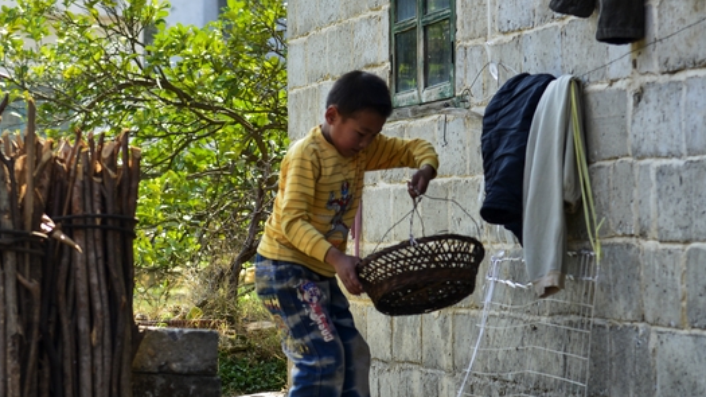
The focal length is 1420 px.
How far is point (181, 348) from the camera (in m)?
5.652
